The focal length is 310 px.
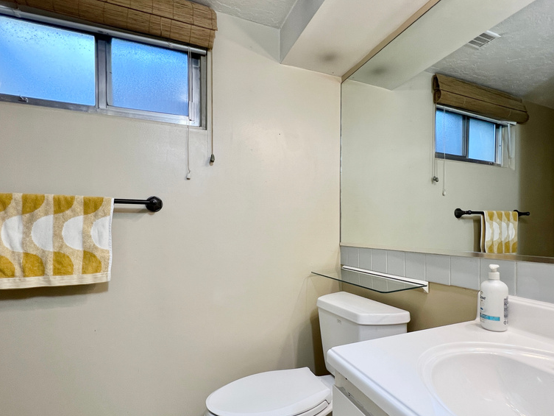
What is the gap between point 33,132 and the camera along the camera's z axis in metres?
1.28

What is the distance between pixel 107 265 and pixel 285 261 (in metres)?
0.76

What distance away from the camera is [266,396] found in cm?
110

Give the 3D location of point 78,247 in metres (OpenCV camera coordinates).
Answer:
(-0.74, 0.16, 1.25)

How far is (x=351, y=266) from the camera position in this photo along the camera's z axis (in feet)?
5.20

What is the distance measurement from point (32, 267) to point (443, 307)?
148 centimetres

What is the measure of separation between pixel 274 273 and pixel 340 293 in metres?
0.34

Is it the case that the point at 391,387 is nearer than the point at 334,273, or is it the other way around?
the point at 391,387

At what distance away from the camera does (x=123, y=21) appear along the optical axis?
137 centimetres

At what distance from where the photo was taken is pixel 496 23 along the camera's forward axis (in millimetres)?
985

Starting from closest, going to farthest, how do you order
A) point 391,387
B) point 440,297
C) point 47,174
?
point 391,387, point 440,297, point 47,174

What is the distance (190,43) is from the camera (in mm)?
1467

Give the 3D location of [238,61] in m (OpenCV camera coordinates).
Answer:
(-0.17, -0.68, 1.54)

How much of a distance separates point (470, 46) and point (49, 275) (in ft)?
5.66

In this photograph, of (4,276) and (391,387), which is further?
(4,276)

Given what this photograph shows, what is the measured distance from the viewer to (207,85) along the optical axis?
150 cm

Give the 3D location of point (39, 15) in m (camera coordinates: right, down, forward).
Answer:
(-0.90, -0.73, 1.35)

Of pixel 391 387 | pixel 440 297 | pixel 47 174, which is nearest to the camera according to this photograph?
pixel 391 387

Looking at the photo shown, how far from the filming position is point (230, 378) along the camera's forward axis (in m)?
1.44

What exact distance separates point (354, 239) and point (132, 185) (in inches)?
42.3

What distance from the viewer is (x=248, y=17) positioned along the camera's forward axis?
1538 mm

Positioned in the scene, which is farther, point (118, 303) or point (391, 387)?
point (118, 303)

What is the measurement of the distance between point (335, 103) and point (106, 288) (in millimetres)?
1406
